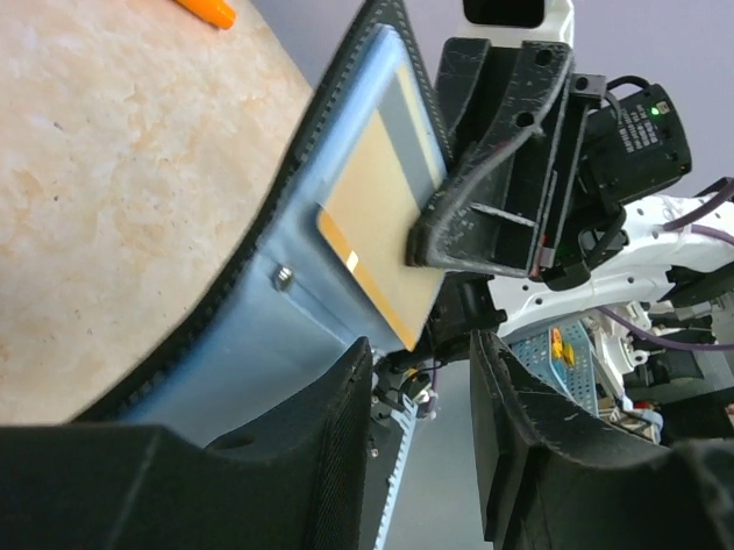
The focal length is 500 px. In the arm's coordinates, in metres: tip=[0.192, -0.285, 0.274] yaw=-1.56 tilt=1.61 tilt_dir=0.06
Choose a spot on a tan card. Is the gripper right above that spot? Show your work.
Tan card: at (375, 215)
Spot straight below the gripper: (32, 519)
Error right in the image ≈ -0.036 m (measured parallel to the ground, though from here the point appears right of the landing spot)
Error up in the image ≈ 0.018 m
Image right, in the arm's axes = (cos(yaw), sin(yaw)) = (cos(-1.56), sin(-1.56)) = (0.011, -1.000)
Image up, in the arm's axes = (-sin(yaw), cos(yaw)) = (1.000, 0.011)
Move = error right × image right + error up × image up = -0.036 × (0.011, -1.000) + 0.018 × (1.000, 0.011) = (0.018, 0.036) m
Target = tip + move = (0.192, -0.285) + (0.018, 0.036) = (0.210, -0.249) m
Distance to move = √(0.018² + 0.036²) = 0.040 m
Lined up (within 0.02 m)? 0.040 ≥ 0.02, so no
